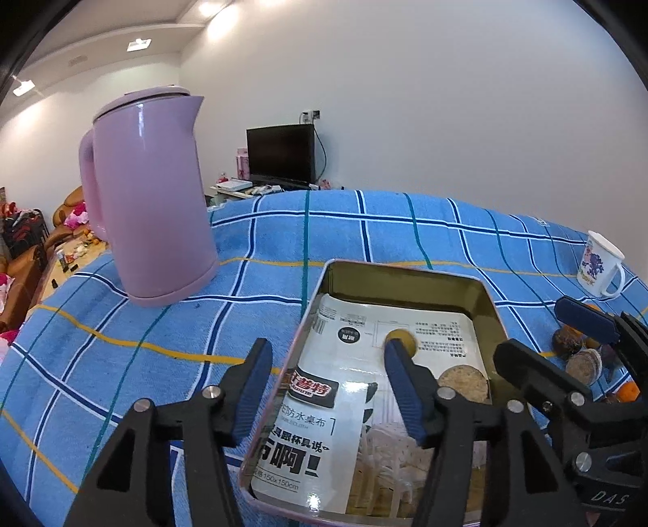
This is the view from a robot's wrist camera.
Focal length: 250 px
Give the depth of pixel <372, 276> relative to the camera. In cm, please.
Approximately 22.9 cm
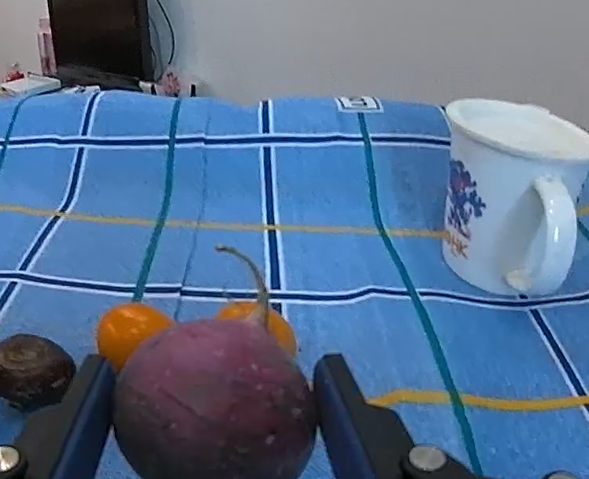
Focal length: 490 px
Give the depth of pixel <376, 361> relative to the camera. In cm, please.
Approximately 21.5 cm
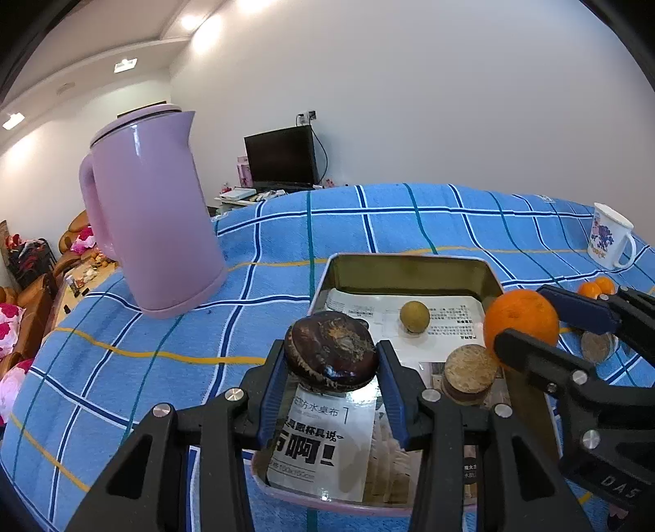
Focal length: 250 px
Give the depth of pixel <308, 435> relative to the camera. In cm, please.
Approximately 13.2 cm
